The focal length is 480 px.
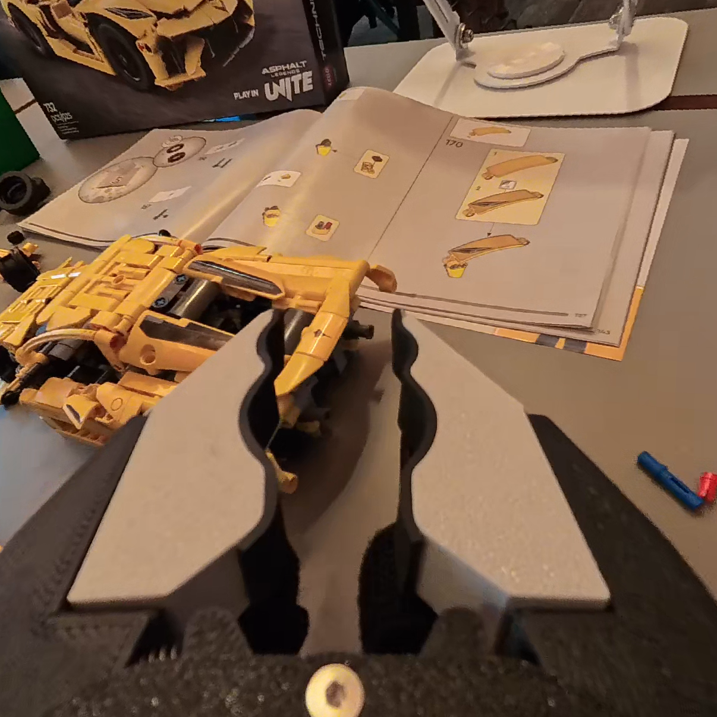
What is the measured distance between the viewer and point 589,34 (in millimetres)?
431

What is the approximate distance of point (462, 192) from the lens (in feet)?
1.06

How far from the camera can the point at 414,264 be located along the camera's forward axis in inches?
11.41

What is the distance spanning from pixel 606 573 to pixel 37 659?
0.07m

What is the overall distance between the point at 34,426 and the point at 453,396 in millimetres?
277

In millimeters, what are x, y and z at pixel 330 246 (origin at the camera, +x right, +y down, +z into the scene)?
(-19, -70, 303)

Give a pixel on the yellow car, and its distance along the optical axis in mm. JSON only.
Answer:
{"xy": [169, 327], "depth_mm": 203}

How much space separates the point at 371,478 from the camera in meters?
0.20

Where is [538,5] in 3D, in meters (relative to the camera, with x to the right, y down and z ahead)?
(0.872, -1.718, 2.395)

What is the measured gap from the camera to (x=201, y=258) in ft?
0.76

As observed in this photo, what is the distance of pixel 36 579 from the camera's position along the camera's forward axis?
0.06 metres

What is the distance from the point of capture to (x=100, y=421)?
0.689 feet

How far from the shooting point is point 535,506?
7.6 centimetres

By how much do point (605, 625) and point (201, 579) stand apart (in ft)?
0.17
